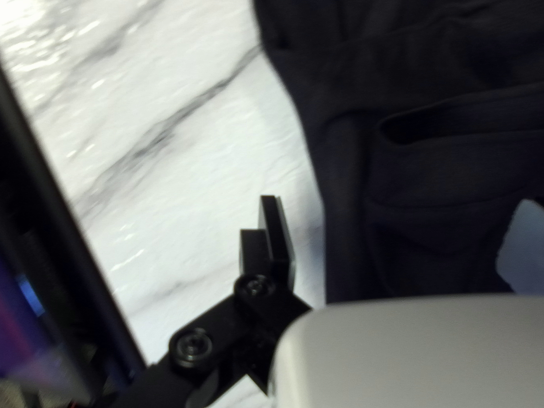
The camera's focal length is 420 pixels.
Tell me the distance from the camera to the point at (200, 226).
It's 0.201m away.
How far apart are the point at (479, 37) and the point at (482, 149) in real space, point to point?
I'd say 0.048m.
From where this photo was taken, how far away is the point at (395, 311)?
Around 0.079m.
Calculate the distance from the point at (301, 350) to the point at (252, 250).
I get 0.056m.
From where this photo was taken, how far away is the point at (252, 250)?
The camera is 0.125m from the point at (252, 250).
